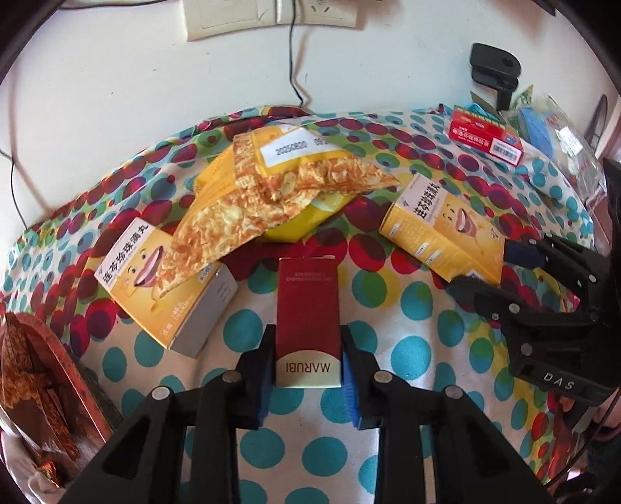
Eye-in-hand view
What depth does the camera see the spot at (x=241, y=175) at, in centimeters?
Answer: ~9.1 cm.
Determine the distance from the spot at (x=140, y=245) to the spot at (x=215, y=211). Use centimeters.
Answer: ~6.8 cm.
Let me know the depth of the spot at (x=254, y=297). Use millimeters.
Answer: ~138 mm.
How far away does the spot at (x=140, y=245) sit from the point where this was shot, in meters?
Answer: ~0.117 m.
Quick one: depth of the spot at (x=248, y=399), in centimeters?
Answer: ~6.8 cm.
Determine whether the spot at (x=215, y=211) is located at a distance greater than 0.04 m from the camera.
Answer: Yes.
